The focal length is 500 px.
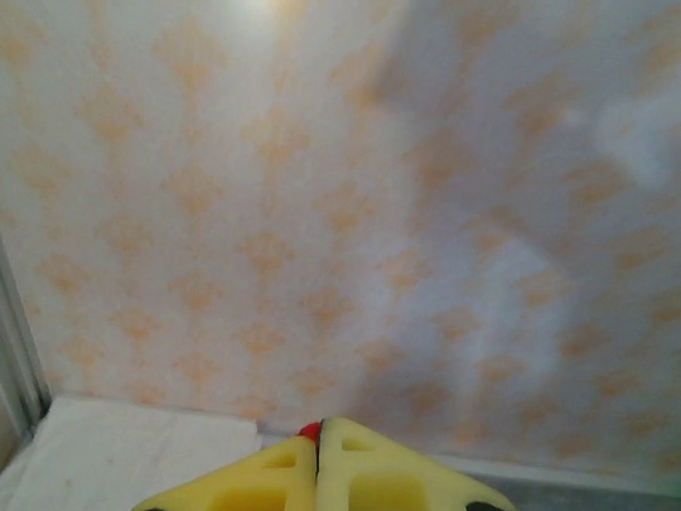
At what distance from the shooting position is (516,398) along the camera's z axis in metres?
0.622

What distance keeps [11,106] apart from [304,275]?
1.004ft

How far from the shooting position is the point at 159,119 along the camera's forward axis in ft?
1.366

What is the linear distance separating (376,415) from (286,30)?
0.473 metres

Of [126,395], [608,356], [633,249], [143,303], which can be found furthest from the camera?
[126,395]

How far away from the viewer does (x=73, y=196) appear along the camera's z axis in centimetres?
46.2

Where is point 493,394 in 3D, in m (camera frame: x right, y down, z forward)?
(0.188, 0.171, 0.618)

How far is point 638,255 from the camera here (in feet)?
1.640

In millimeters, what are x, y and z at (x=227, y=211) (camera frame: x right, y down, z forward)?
(-109, -42, 472)

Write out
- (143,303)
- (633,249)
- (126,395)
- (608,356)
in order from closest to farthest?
(633,249), (143,303), (608,356), (126,395)

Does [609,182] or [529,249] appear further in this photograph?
[529,249]

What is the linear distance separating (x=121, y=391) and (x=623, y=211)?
2.005 ft

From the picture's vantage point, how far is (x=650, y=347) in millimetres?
571

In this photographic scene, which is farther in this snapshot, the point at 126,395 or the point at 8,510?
the point at 126,395

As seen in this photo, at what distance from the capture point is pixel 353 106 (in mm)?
413

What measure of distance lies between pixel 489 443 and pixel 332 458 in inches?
26.33

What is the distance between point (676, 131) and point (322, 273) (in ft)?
1.094

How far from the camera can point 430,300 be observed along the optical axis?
1.758ft

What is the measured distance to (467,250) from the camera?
1.635ft

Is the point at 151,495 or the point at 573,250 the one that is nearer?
the point at 573,250

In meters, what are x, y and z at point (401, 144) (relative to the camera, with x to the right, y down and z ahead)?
(0.052, -0.096, 0.434)

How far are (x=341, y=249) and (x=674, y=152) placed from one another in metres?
0.301

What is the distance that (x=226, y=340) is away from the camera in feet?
1.879
